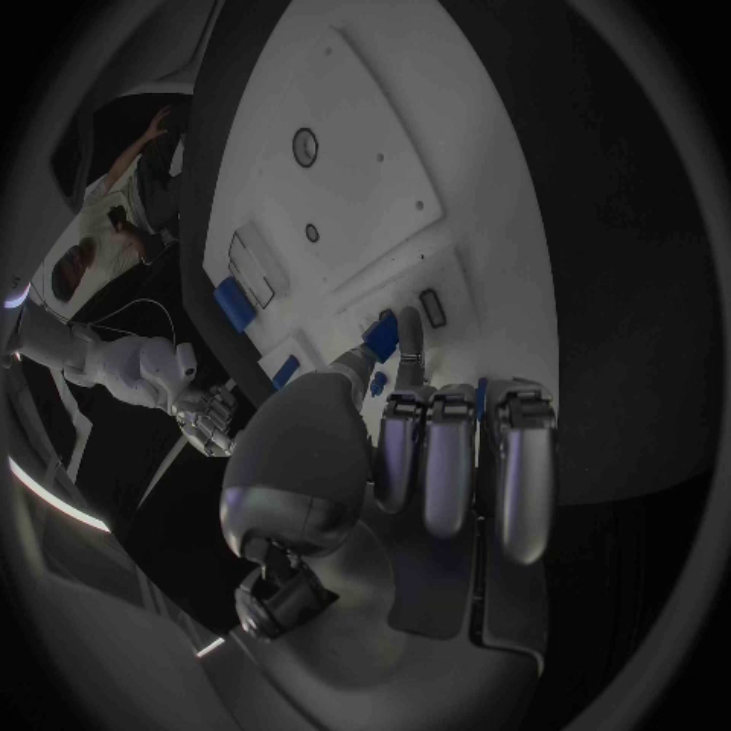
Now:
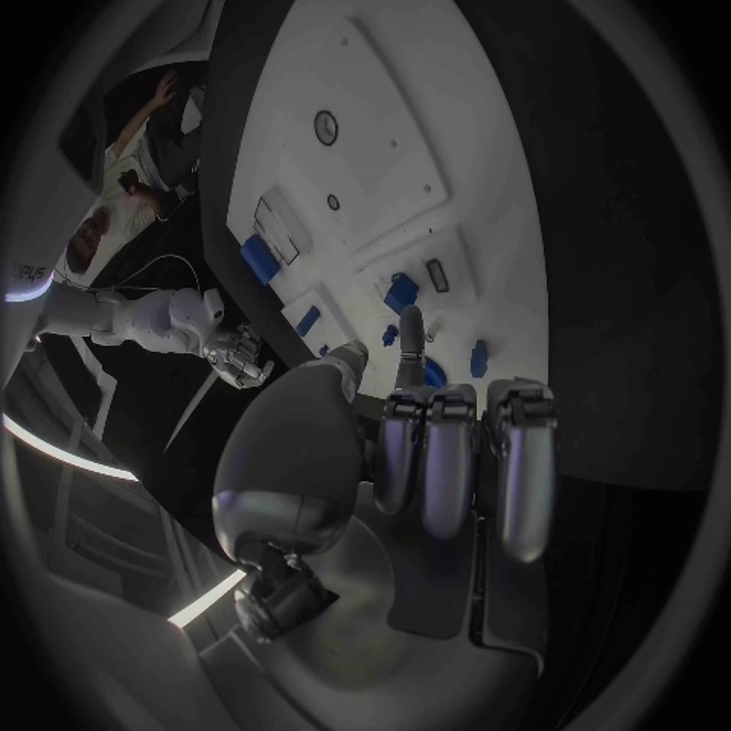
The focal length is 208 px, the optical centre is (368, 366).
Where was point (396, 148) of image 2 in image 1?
[383, 162]
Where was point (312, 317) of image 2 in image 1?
[291, 367]
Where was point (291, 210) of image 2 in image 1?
[267, 247]
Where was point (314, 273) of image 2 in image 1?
[292, 318]
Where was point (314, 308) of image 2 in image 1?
[292, 357]
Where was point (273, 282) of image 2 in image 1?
[249, 329]
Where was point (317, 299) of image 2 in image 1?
[296, 347]
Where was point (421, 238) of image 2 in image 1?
[412, 266]
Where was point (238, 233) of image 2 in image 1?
[213, 275]
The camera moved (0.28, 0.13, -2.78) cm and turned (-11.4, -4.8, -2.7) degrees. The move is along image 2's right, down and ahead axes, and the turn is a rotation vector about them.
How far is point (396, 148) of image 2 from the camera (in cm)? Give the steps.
Match in image 1: (383, 162)
Lens distortion: too large to triangulate
Estimated depth ≈ 10.1 cm
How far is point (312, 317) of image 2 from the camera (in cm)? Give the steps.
Match in image 1: (291, 367)
Lens distortion: too large to triangulate
Estimated depth ≈ 27.4 cm
